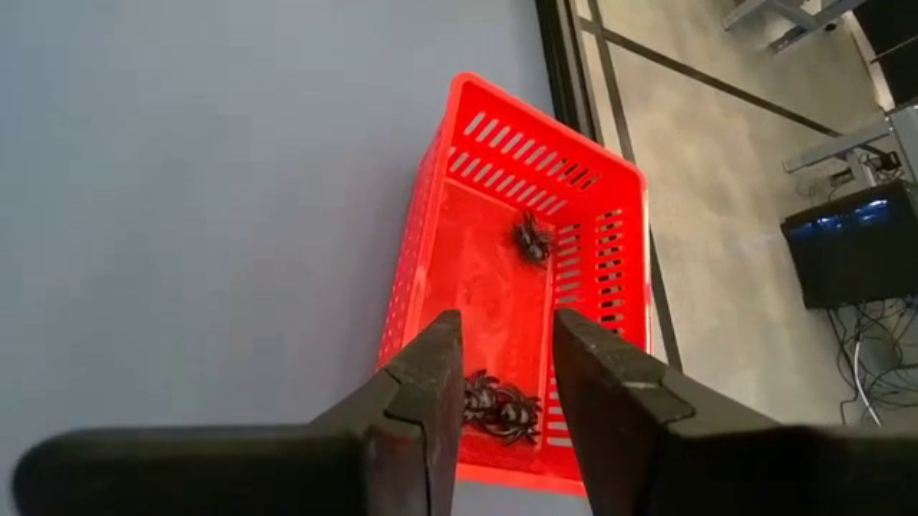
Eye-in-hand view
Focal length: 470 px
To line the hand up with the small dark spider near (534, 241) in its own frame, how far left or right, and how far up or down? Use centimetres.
right: 3.0 centimetres, down: 2.5 centimetres
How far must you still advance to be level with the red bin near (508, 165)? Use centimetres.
13.6 centimetres
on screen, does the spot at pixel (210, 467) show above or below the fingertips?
below
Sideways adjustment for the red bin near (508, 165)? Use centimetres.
right: 1.4 centimetres
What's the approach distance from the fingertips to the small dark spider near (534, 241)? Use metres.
0.143 metres
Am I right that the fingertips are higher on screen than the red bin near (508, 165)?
no
